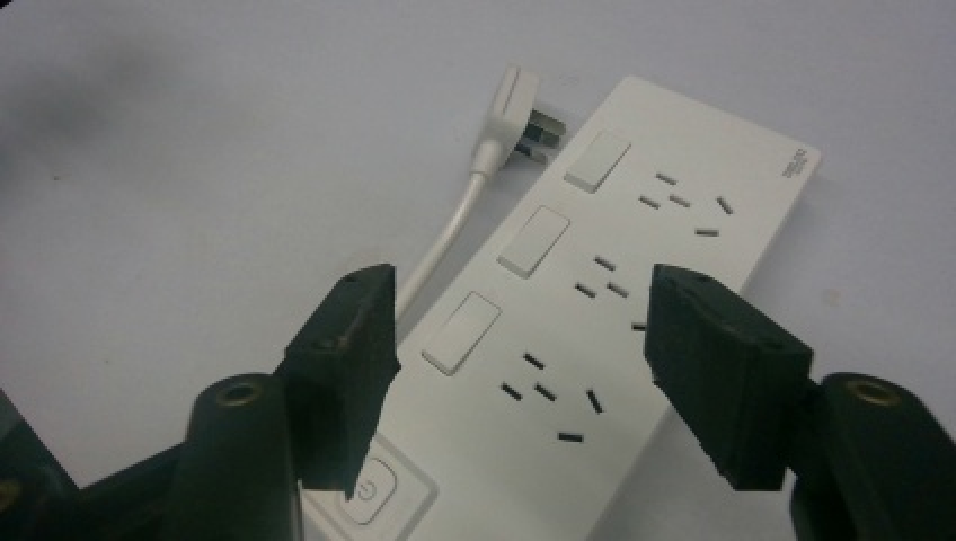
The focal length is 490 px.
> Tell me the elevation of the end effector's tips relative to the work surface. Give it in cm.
approximately 8.3 cm
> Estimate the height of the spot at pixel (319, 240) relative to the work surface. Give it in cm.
approximately 0.0 cm
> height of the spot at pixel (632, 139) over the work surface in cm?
approximately 2.5 cm
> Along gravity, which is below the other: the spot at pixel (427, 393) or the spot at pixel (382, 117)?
the spot at pixel (382, 117)
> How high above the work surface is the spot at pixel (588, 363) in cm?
approximately 2.4 cm
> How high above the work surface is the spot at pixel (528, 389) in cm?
approximately 2.5 cm
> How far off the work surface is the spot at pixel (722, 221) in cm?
approximately 2.5 cm
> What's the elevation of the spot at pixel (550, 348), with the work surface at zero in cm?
approximately 2.5 cm
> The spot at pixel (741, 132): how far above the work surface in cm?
approximately 2.4 cm
